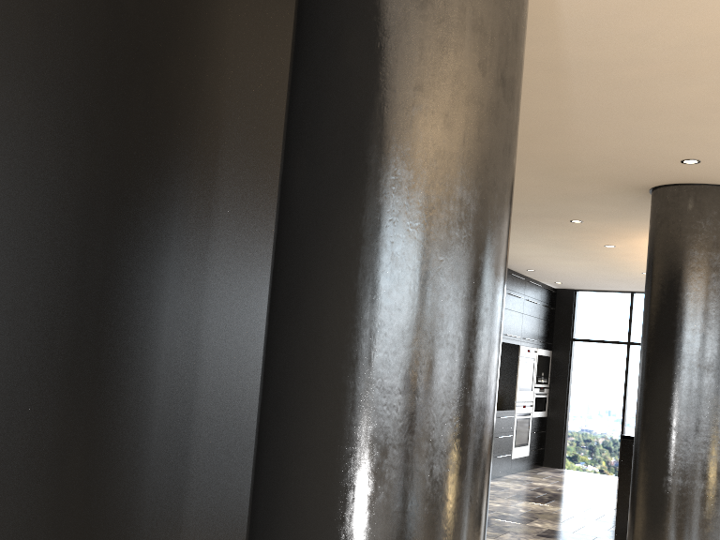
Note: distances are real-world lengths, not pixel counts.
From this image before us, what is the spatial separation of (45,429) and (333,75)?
3.12 feet

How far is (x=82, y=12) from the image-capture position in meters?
1.27

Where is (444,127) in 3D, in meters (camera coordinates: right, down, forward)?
(0.18, -0.29, 1.73)

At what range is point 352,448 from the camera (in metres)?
1.65

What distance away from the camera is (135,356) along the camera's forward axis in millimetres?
1539

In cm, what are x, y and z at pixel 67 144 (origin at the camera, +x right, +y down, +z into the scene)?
(-43, -18, 124)

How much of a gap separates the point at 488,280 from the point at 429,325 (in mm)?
190

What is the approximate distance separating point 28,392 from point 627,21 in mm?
2434

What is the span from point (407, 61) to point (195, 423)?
3.08ft

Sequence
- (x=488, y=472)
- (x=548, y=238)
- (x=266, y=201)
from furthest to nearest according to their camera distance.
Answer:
1. (x=548, y=238)
2. (x=266, y=201)
3. (x=488, y=472)

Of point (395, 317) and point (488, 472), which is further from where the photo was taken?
point (488, 472)

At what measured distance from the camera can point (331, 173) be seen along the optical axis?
5.74 ft

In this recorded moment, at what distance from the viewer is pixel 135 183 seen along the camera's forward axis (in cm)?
149

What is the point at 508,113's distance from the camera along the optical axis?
1850 mm

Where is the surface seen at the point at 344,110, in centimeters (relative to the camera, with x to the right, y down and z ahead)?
(-3, -33, 175)

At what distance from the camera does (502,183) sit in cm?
183

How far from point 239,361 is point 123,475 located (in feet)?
2.52

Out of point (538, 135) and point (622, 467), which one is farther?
point (622, 467)

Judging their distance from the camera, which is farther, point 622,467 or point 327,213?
point 622,467

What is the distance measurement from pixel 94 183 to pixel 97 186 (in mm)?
15

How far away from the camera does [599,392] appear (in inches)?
443

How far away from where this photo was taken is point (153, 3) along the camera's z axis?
1.53 m

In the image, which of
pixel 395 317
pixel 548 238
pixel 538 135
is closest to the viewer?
pixel 395 317
